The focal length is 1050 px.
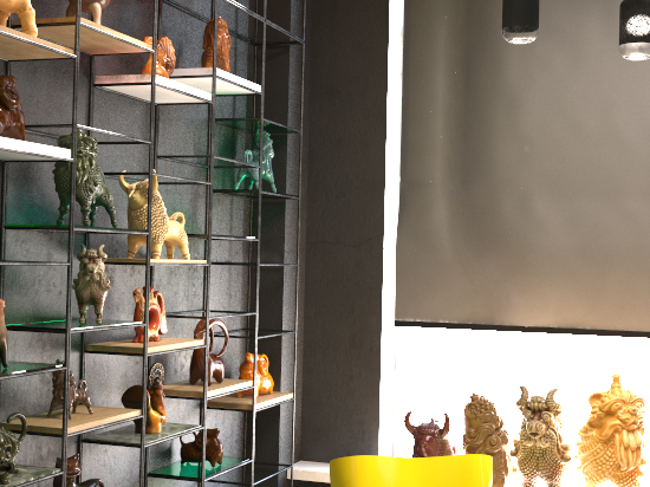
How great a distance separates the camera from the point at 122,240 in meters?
4.22

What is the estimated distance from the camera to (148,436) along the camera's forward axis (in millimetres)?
4037

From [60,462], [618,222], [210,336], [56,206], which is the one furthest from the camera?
[618,222]

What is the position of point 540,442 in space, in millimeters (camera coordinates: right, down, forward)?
(933, 861, 4509)

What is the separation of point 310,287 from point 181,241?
1.48 metres

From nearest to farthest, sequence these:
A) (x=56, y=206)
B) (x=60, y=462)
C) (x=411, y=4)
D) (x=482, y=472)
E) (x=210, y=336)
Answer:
(x=60, y=462), (x=56, y=206), (x=482, y=472), (x=210, y=336), (x=411, y=4)

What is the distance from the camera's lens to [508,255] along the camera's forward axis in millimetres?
5204

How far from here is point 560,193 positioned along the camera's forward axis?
5148mm

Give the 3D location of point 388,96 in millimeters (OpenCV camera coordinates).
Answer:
(333, -775, 5487)

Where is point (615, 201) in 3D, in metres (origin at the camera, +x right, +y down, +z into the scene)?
(1.42, -0.20, 5.07)

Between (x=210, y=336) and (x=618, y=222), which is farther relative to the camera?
(x=618, y=222)

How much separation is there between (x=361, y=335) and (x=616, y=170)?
1.55 metres

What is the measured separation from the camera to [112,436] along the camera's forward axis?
158 inches

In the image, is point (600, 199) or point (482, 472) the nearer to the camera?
point (482, 472)

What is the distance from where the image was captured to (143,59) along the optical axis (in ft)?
14.2

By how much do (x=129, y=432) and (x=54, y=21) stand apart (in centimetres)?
162

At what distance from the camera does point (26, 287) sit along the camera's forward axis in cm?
364

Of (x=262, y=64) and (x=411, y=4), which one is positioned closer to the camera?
(x=262, y=64)

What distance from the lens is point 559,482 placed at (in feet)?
15.0

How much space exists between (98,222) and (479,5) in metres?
2.37

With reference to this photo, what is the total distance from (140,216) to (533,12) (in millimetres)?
1647

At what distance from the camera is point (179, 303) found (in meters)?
4.68

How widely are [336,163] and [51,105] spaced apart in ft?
6.86
